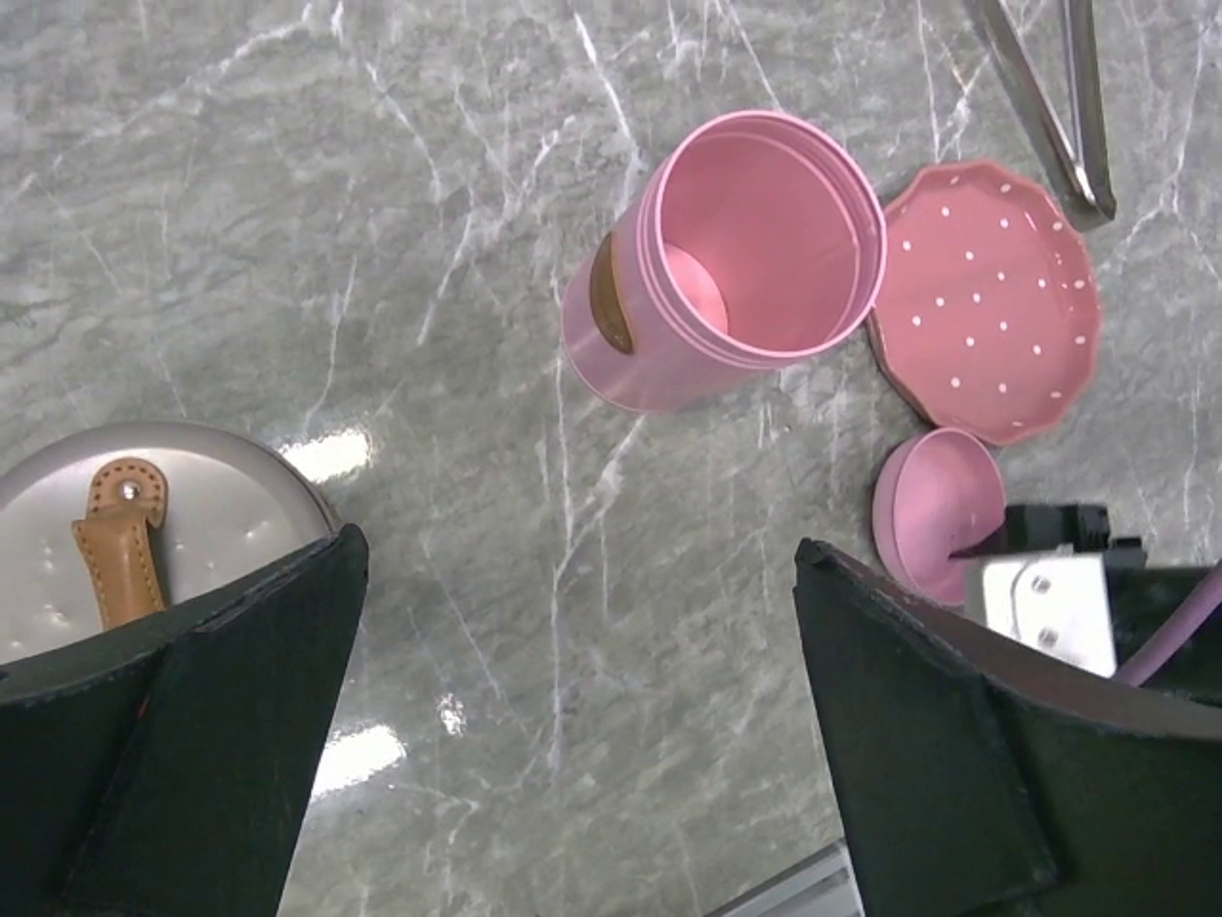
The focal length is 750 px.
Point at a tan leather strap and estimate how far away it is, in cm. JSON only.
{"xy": [128, 491], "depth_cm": 21.8}
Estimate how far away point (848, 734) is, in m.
0.114
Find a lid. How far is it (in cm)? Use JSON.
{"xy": [243, 511], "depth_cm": 23.1}
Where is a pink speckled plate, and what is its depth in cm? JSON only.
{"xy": [986, 310], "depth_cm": 51.9}
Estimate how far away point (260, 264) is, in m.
0.388
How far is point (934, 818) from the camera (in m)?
0.085
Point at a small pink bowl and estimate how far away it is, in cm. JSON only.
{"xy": [940, 491], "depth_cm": 49.9}
